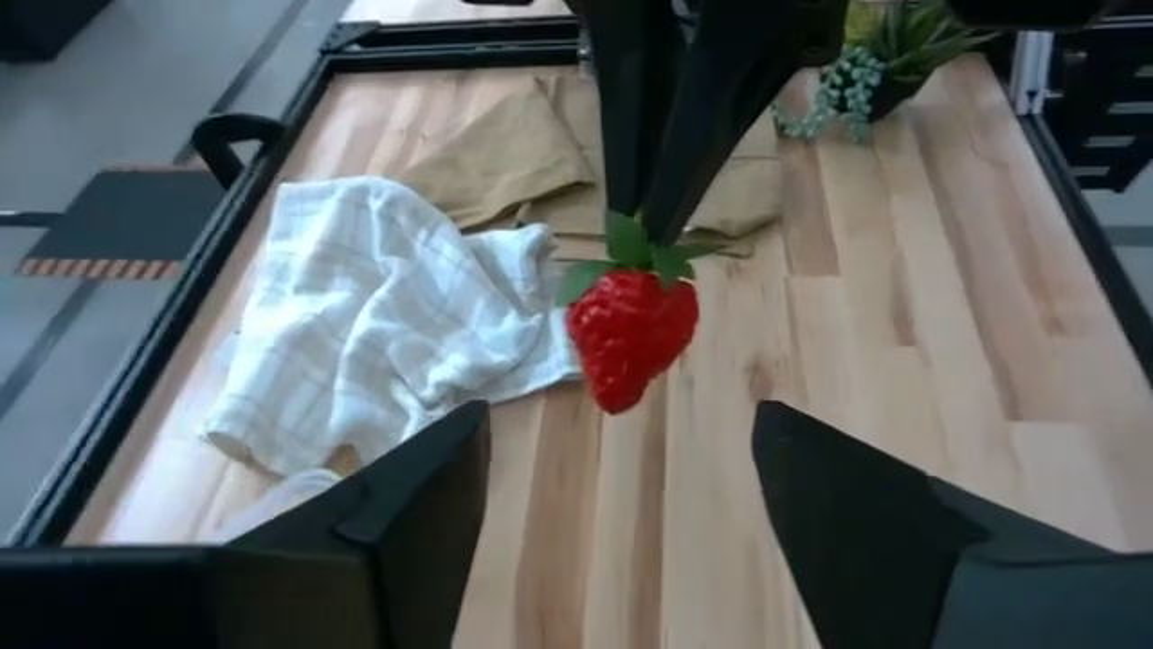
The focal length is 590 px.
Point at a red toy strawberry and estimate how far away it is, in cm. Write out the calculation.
Position in the image: (631, 296)
Edges: (591, 388), (656, 247)
Span in the image = √((656 - 591)² + (388 - 247)²) = 155 px
Real span ≈ 3.9 cm
Distance = focal length × real span / span in the image = 590 × 3.9 / 155 = 14.8 cm
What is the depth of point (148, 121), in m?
2.561
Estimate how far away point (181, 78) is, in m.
2.752
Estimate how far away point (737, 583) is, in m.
0.347
